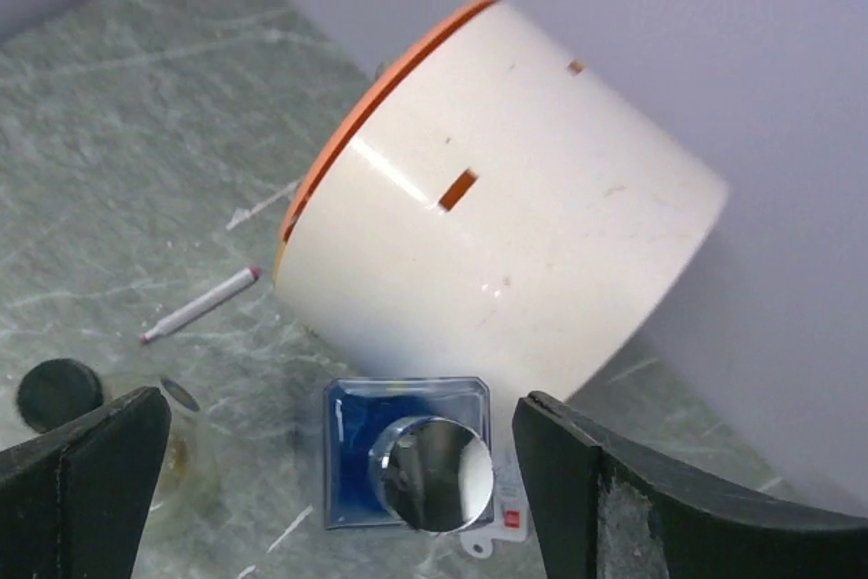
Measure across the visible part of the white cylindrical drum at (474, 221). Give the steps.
Physical size ≈ 17.1 cm
Opposite edges: (350, 117), (621, 344)
Apparent size = √((621 - 350)² + (344 - 117)²) = 354 px
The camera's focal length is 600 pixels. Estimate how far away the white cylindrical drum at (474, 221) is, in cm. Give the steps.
Depth = focal length × physical size / apparent size = 600 × 17.1 / 354 = 29.0 cm
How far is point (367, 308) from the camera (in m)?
0.328
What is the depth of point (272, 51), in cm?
60.4
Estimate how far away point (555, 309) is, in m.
0.287
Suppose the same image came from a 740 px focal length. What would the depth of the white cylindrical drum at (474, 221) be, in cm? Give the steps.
Depth = focal length × physical size / apparent size = 740 × 17.1 / 354 = 35.7 cm
